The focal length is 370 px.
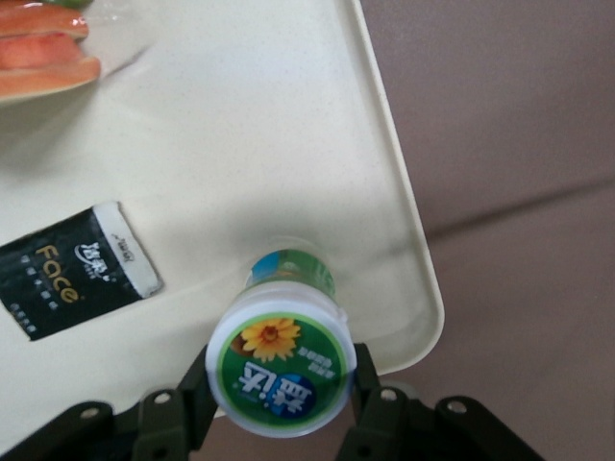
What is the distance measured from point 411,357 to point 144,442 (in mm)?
165

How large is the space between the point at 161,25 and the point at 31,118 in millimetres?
88

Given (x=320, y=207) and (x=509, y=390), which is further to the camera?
(x=509, y=390)

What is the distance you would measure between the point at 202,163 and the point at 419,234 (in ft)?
0.403

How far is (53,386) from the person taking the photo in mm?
240

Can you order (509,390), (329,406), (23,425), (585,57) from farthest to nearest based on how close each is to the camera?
(23,425) → (509,390) → (585,57) → (329,406)

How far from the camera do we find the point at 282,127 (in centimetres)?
19.2

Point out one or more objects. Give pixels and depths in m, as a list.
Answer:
- green gum [282,363]: 0.129 m
- black packet [77,269]: 0.187 m

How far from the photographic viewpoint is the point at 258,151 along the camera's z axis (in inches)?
7.71

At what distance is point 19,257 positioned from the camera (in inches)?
7.39

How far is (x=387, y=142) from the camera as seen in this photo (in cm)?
19.1

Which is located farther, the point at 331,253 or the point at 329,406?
the point at 331,253

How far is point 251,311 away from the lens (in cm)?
12.6

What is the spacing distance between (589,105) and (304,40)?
146 millimetres

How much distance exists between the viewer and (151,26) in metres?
0.183

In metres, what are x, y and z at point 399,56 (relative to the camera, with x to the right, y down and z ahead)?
(0.043, -0.087, 0.182)

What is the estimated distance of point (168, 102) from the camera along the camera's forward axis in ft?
0.629

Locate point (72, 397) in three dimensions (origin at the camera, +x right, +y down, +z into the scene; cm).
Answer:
(-15.7, 10.9, 24.1)
